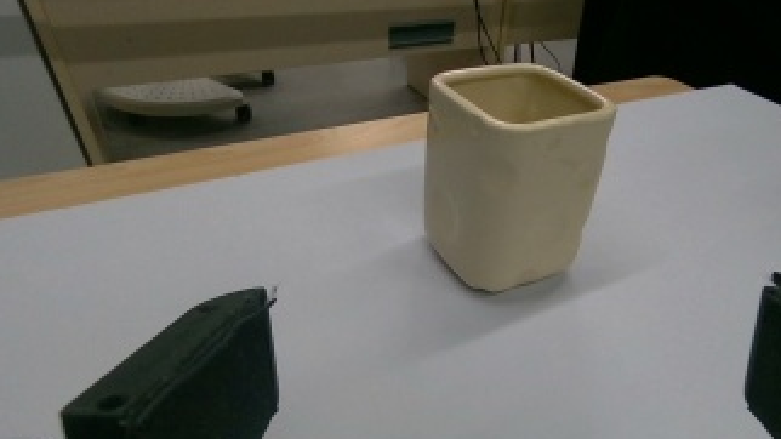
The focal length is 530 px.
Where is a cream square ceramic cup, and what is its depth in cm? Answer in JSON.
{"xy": [488, 221], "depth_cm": 27.3}
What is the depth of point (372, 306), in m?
0.296
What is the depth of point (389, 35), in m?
1.474
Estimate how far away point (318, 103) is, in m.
1.957
